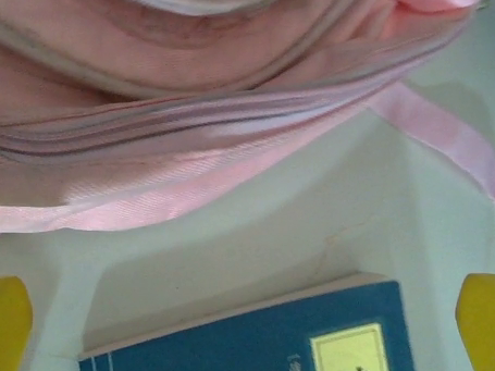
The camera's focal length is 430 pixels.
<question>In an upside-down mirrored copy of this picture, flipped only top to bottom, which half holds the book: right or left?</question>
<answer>Right</answer>
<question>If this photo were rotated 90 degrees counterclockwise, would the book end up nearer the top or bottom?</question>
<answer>Top</answer>
